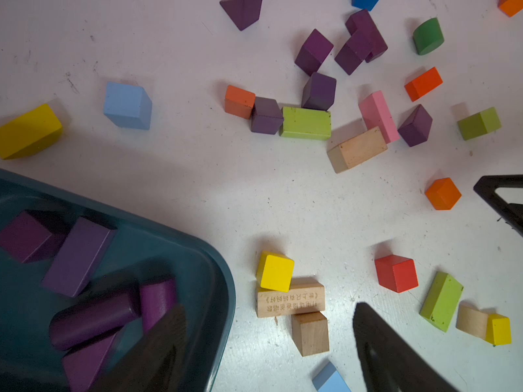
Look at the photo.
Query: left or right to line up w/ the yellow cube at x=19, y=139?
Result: Left.
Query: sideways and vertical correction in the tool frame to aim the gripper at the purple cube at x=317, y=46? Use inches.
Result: 2.2 inches to the right and 4.5 inches up.
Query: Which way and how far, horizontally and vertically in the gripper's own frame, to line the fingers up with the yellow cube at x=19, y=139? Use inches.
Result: 8.7 inches to the left and 1.6 inches up.
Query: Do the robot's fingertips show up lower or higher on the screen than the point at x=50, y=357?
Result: Higher.
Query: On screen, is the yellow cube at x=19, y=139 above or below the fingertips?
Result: Above.
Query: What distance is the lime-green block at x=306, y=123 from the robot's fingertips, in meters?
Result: ~0.207 meters.
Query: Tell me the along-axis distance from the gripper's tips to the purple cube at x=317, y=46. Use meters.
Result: ~0.234 meters.
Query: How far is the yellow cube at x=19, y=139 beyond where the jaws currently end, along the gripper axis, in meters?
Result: ~0.129 meters.
